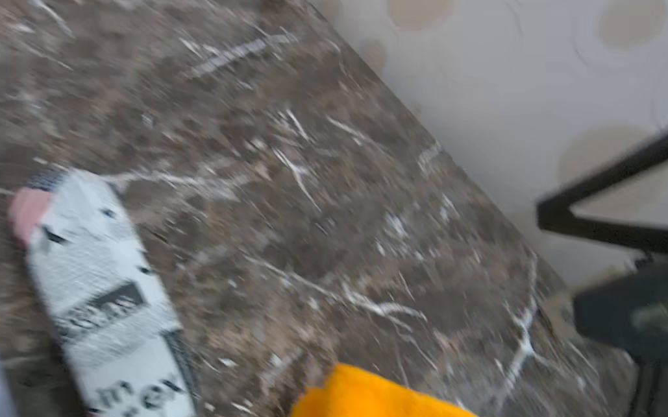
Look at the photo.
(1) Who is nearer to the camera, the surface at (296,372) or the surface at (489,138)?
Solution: surface at (296,372)
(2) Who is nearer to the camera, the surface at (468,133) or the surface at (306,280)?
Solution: surface at (306,280)
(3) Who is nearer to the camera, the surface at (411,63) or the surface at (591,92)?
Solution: surface at (591,92)
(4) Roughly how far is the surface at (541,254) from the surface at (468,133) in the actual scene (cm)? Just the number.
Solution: 18.4
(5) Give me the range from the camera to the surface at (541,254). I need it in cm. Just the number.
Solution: 66.8
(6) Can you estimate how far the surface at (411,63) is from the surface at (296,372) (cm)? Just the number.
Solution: 55.0
